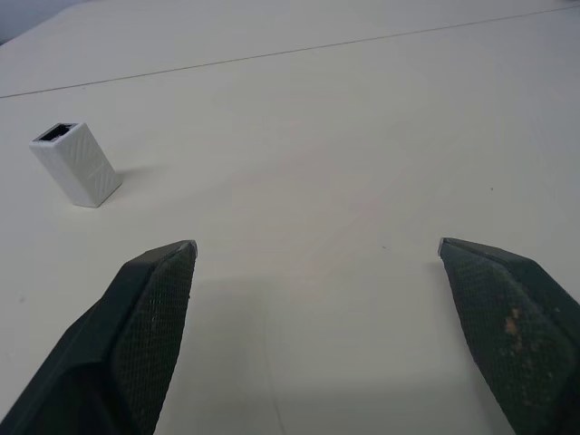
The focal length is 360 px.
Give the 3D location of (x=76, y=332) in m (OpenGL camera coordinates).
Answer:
(-0.037, -0.020, -0.061)

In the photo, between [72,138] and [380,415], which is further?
[72,138]

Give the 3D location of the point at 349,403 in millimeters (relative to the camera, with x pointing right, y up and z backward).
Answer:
(15, -49, -93)

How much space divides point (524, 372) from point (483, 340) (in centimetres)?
1.3

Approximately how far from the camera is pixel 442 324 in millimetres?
102

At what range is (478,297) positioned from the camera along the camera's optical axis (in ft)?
0.265

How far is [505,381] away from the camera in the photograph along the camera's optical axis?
70 mm

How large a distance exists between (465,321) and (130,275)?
0.254 ft

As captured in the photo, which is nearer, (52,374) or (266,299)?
(52,374)

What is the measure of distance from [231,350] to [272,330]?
1.3cm

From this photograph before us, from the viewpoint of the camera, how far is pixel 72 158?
153 mm

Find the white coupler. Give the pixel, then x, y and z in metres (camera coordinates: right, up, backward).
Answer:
(76, 163), at (-0.095, 0.024, -0.155)

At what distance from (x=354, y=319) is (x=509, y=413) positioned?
0.153ft

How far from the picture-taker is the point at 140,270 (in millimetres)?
73

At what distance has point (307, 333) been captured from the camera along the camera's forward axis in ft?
0.353

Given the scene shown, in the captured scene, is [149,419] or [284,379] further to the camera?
[284,379]

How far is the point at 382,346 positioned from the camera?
10.1 cm

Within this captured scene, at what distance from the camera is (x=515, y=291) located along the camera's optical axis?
0.222 feet
